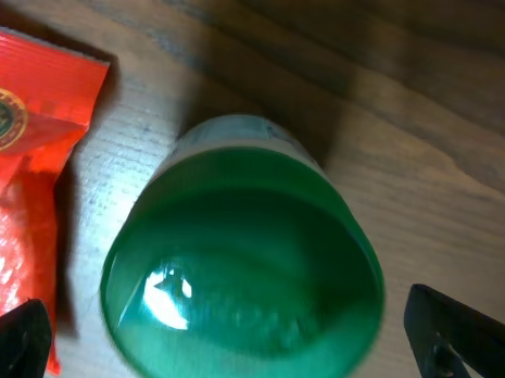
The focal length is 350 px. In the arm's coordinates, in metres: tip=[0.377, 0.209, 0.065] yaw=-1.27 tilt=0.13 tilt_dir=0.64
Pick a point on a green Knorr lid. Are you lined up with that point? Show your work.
Green Knorr lid: pixel (241, 282)
Going straight down, the gripper lands at: (217, 323)
Error right in the picture ≈ 0.006 m
Error up in the picture ≈ 0.021 m
Picture right, in the arm's axes = (cos(yaw), sin(yaw)) = (cos(-1.27), sin(-1.27)) = (0.296, -0.955)
Picture up, in the arm's axes = (-sin(yaw), cos(yaw)) = (0.955, 0.296)
Move = error right × picture right + error up × picture up = 0.006 × (0.296, -0.955) + 0.021 × (0.955, 0.296) = (0.022, 0.000) m
New position = tip + move = (0.377, 0.209) + (0.022, 0.000) = (0.399, 0.209) m
Distance to move = √(0.022² + 0.000²) = 0.022 m
Lined up (within 0.02 m)? 0.022 ≥ 0.02, so no
